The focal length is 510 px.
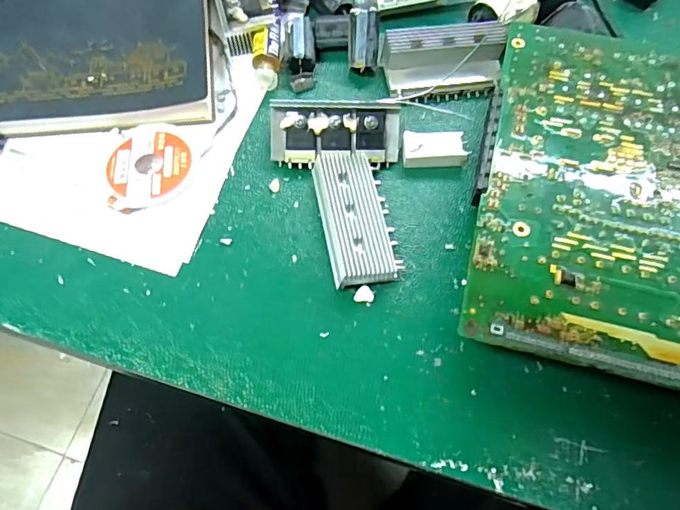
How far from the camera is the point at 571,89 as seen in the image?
0.27 m

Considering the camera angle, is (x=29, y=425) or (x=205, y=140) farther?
(x=29, y=425)

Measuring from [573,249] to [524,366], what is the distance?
0.195 feet

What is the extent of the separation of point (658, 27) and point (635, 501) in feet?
0.99

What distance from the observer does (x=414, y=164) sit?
0.28 m

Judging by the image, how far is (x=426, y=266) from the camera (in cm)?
26.0

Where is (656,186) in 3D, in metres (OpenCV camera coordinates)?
(0.150, -0.032, 0.240)

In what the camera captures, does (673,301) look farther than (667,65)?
No

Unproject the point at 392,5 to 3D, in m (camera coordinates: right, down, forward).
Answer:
(0.033, -0.159, 0.323)

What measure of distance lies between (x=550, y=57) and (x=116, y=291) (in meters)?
0.26

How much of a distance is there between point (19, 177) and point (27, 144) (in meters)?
0.02

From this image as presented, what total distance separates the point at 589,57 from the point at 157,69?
241 mm

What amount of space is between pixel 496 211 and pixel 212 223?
0.14 metres

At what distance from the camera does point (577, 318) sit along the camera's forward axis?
0.21 m

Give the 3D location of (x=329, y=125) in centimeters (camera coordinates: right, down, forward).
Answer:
(-0.6, -6.9, 27.0)

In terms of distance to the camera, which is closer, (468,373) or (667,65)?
(468,373)

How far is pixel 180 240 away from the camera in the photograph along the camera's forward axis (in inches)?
10.17

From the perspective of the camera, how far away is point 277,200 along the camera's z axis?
0.894 ft

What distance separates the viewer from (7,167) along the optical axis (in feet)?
0.90

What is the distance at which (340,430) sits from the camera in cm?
22.4

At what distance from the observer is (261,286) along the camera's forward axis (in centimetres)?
25.1

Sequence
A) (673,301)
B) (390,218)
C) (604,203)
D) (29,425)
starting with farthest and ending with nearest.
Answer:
(29,425) > (390,218) > (604,203) > (673,301)

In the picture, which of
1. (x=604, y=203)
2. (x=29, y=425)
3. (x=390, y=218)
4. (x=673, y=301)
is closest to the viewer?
(x=673, y=301)
